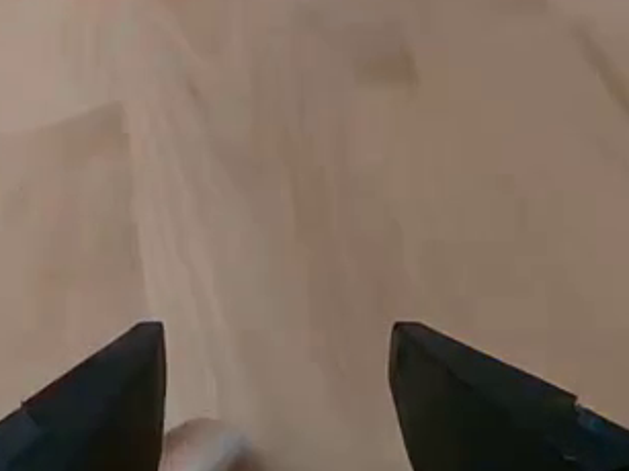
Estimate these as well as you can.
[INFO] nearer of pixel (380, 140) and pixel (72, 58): Pixel (380, 140).
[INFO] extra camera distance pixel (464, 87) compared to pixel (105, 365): 4.8 inches.
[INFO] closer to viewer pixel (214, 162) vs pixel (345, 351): Pixel (345, 351).
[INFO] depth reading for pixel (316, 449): 6.0 inches.
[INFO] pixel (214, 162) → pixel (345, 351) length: 2.8 inches.
